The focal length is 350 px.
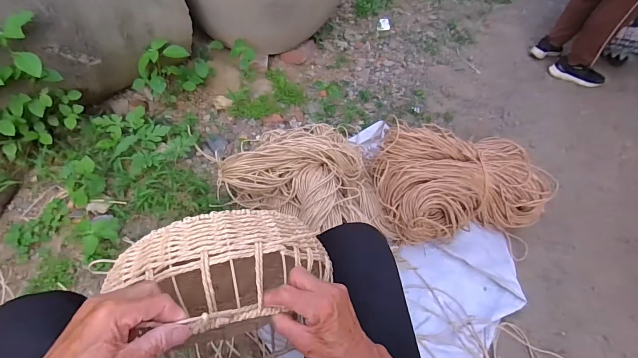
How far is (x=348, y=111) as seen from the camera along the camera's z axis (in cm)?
149.4

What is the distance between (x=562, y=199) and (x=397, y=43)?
1.11 metres

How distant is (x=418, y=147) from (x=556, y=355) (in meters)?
0.66

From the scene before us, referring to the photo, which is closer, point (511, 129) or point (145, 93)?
point (145, 93)

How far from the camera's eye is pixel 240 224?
40.6 cm

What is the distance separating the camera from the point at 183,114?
1.31 m

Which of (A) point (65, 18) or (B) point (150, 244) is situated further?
(A) point (65, 18)

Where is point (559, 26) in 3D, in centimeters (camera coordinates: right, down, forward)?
(136.6, -86.8, 206.5)

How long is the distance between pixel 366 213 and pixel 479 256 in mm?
367

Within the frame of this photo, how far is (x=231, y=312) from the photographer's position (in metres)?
0.35

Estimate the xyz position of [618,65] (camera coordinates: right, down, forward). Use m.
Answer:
(1.724, -0.659, 2.108)

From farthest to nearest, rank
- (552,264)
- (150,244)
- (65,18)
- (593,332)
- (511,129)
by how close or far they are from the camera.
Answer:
(511,129)
(552,264)
(593,332)
(65,18)
(150,244)

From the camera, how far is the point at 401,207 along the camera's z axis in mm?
1038

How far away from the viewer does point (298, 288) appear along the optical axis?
36.7cm

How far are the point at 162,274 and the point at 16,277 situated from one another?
2.590ft

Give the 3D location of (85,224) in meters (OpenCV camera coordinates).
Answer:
(-0.586, 0.113, 0.858)

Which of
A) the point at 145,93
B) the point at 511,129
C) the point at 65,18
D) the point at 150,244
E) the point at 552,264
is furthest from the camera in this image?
the point at 511,129

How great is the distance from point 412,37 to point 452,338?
1.65 meters

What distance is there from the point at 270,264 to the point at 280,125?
1044 mm

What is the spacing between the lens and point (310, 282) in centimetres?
37.5

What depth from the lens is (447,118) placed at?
5.430ft

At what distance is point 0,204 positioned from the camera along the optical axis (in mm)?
948

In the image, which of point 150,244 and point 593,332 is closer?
point 150,244
